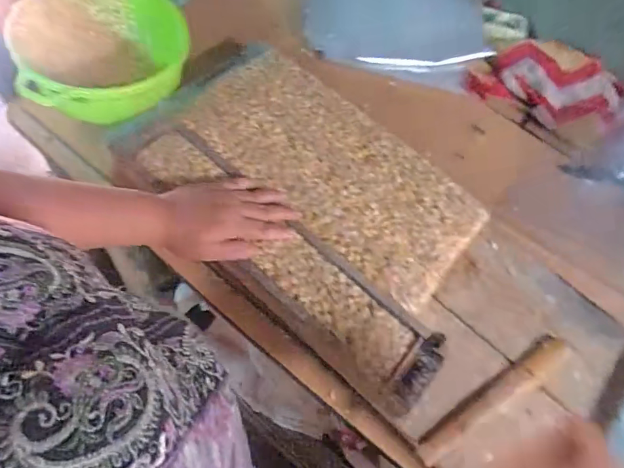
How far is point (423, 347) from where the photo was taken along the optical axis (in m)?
0.469

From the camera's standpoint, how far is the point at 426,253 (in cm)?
52.5

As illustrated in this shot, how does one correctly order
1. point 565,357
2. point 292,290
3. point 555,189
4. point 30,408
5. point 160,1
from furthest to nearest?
point 555,189, point 160,1, point 565,357, point 292,290, point 30,408

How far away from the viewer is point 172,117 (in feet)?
1.800

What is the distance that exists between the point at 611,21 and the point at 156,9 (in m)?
0.832

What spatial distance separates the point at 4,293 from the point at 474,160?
2.212ft

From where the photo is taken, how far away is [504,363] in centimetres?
51.3

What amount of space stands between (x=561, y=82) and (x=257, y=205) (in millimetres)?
595

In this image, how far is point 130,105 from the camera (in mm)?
537

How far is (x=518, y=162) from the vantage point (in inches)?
29.04

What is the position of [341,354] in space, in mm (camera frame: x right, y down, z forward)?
(30, 124, 464)

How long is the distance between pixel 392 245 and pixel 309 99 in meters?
0.230

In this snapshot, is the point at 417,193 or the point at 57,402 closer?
the point at 57,402

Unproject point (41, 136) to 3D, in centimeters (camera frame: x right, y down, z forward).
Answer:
(-36.4, -13.2, 59.3)

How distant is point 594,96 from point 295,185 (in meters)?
0.559

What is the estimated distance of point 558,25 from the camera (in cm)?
91.4

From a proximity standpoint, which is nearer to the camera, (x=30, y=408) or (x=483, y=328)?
(x=30, y=408)

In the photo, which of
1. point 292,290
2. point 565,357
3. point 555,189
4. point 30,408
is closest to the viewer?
point 30,408

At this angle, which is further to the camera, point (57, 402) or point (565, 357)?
point (565, 357)

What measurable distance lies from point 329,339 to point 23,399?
315mm

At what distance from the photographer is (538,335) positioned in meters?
0.535

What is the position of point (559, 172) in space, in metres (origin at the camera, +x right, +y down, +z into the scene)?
(0.394, -0.098, 0.732)

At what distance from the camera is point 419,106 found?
28.68 inches
